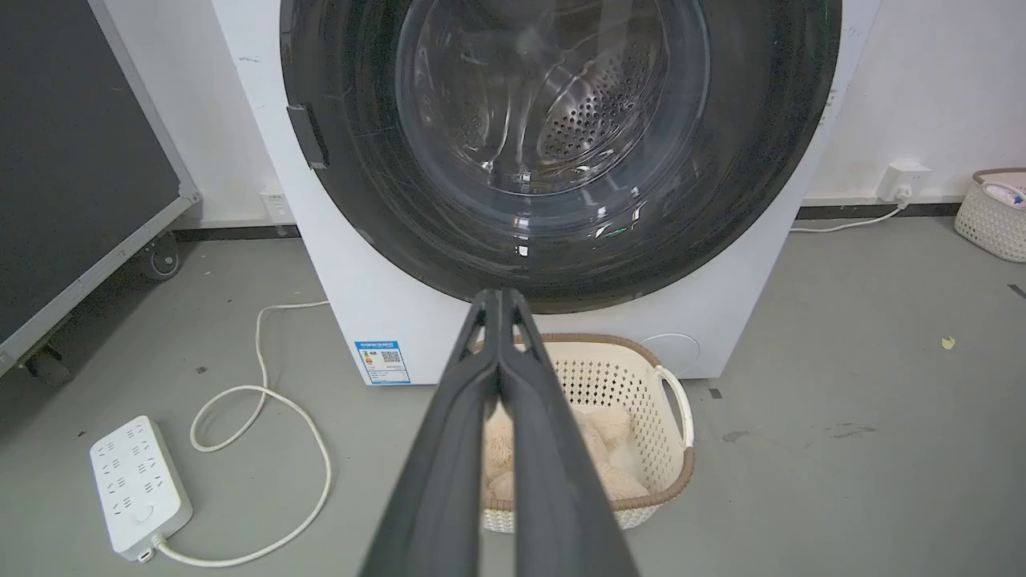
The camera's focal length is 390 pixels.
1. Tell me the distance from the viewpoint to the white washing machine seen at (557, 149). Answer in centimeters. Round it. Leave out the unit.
45
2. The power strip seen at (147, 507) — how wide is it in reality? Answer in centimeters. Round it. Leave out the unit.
11
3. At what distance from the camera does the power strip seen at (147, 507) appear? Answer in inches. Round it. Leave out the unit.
21
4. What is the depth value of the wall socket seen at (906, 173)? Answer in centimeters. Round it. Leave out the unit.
93
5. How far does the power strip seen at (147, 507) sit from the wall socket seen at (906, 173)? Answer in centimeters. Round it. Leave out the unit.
167
